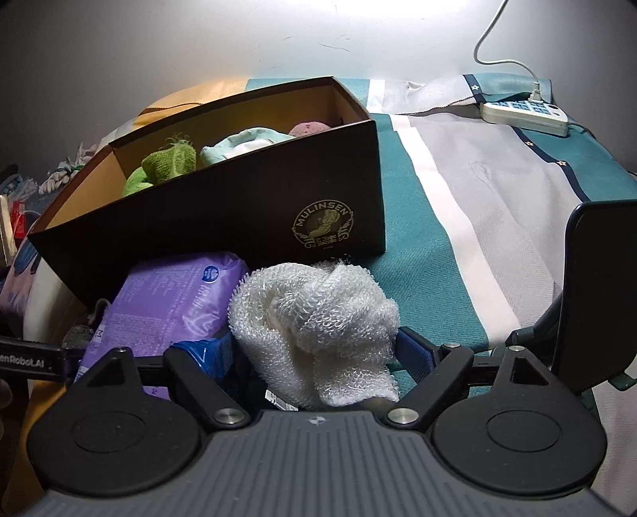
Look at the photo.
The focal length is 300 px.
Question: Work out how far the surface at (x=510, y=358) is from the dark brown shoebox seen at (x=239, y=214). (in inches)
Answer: 6.6 inches

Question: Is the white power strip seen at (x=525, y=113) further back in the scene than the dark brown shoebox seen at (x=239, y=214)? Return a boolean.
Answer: true

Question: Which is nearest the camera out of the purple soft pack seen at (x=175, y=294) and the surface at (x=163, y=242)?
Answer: the purple soft pack seen at (x=175, y=294)

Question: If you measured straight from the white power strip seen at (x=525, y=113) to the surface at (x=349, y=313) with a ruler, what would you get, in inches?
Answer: 19.3 inches

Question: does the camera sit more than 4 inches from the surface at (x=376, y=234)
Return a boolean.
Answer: true

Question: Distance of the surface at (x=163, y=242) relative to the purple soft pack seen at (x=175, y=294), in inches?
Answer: 2.1 inches

